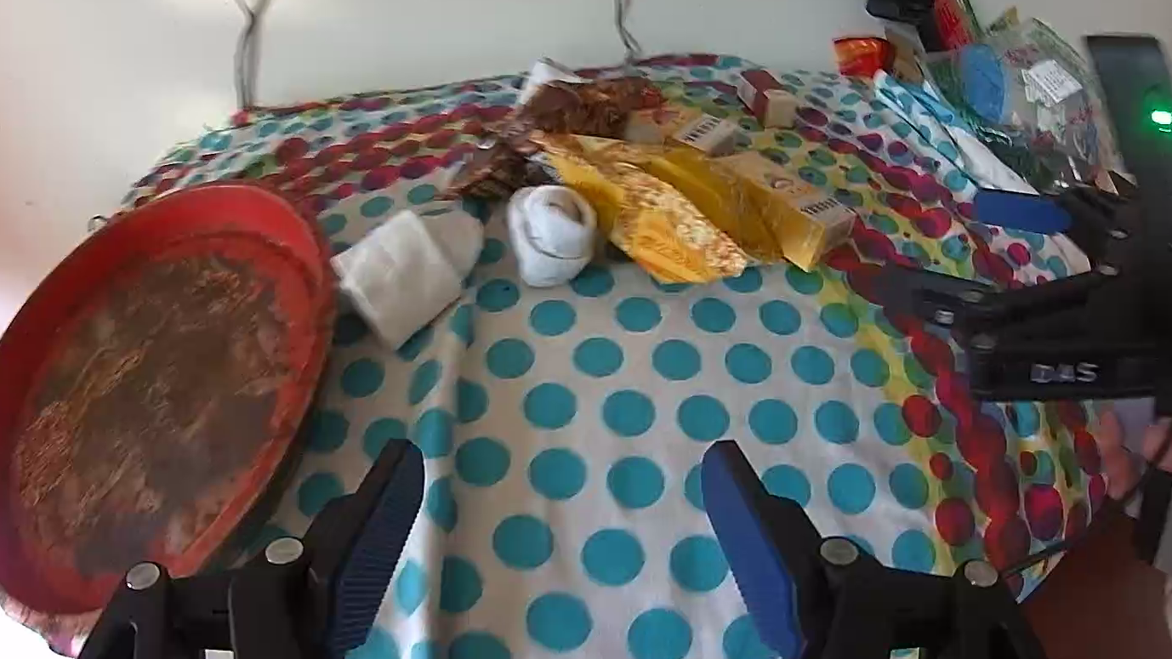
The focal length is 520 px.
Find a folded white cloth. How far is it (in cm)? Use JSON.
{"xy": [400, 279], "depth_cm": 24.3}
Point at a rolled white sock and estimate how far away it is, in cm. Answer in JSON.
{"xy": [553, 232], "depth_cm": 23.5}
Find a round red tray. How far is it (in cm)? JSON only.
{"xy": [145, 372], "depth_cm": 25.2}
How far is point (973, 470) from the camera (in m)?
0.194
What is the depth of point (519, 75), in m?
0.478
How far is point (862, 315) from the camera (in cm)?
26.3
